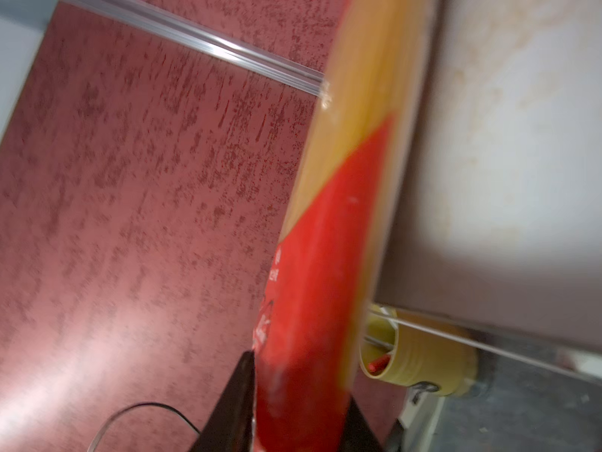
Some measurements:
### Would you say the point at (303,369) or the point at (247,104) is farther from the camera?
The point at (247,104), I'd say.

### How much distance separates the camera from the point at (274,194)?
It's 56.3 cm away.

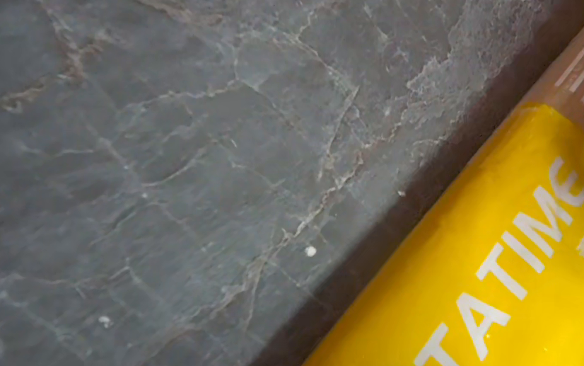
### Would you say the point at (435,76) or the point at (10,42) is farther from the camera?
The point at (435,76), I'd say.

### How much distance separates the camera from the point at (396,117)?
It's 16.5 cm away.

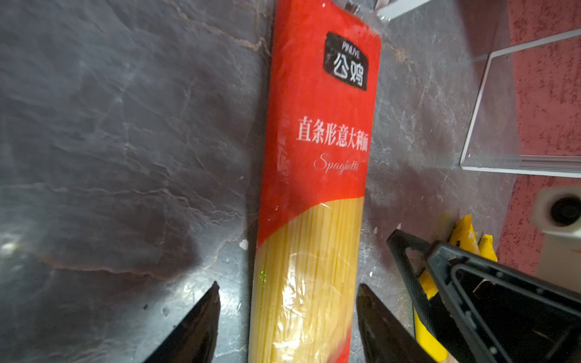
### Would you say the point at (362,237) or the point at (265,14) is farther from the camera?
The point at (362,237), I'd say.

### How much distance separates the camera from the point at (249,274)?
It's 12.7 cm away.

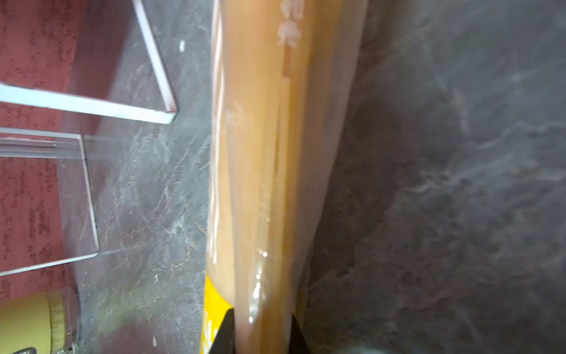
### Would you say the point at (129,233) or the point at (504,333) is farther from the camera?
The point at (129,233), I'd say.

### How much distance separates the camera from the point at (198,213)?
It's 16.5 cm away.

